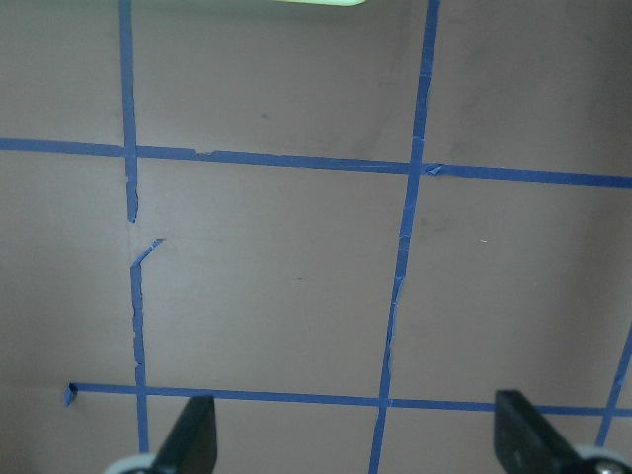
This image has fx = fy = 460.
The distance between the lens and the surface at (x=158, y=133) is 15.1 in.
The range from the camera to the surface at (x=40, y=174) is 15.4 in.
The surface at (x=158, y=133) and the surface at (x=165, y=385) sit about 9.7 in from each other.
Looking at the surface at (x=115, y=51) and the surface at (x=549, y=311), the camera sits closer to the surface at (x=115, y=51).
